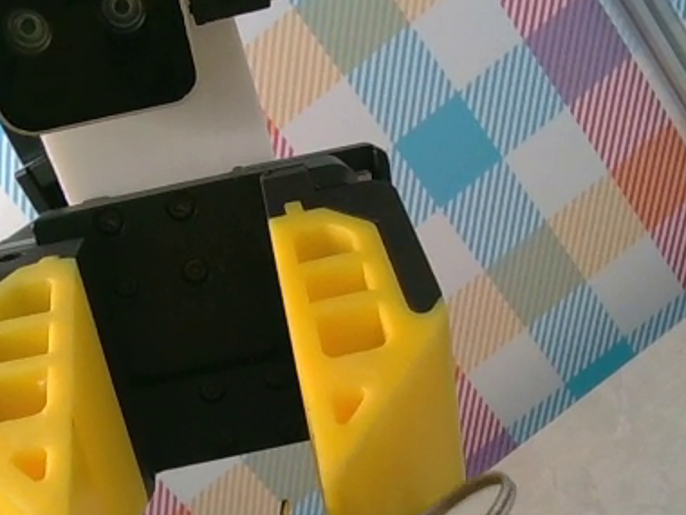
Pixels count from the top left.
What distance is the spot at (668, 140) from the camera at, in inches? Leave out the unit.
33.2

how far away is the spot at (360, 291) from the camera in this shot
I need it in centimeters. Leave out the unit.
12.9

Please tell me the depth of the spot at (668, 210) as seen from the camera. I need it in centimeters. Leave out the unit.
85.6

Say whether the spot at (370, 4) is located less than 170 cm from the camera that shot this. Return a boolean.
true

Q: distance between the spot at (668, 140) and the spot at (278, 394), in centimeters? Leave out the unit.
78.7

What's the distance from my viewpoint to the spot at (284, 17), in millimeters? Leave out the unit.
744

